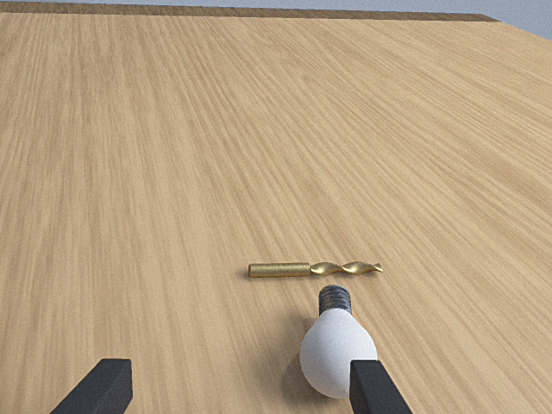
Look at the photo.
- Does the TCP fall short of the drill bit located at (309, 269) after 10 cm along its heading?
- no
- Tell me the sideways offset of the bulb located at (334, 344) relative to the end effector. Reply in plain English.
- For the bulb located at (334, 344): 3.1 cm right.
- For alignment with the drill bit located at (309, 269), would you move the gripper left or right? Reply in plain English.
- That's right.
